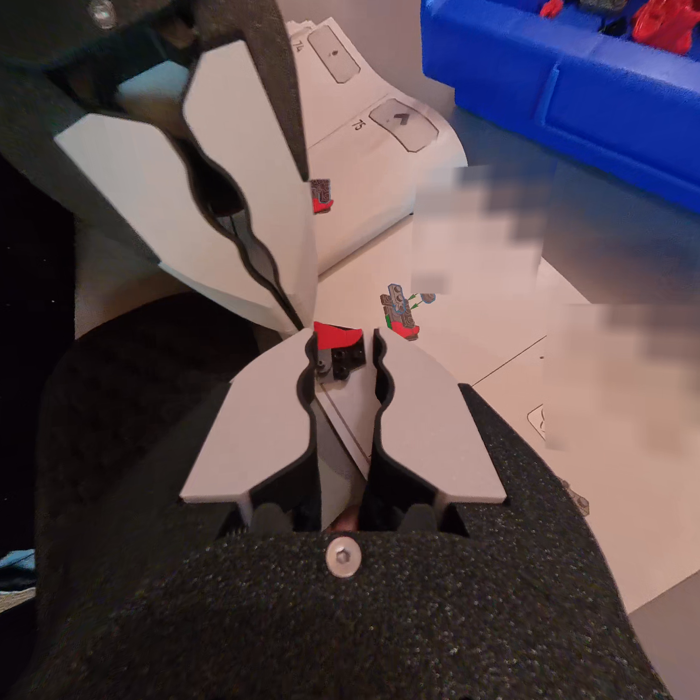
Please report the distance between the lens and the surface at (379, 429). Approx. 7.8 cm.
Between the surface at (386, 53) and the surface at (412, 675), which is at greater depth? The surface at (386, 53).
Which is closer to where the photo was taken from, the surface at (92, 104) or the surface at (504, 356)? The surface at (92, 104).
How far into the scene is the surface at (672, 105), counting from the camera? Approx. 9.8 cm.
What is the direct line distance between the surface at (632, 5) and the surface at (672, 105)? Approx. 13.4 cm.
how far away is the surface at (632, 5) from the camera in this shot Approx. 16.3 cm.
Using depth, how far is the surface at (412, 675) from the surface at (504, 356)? Approx. 12.3 cm.
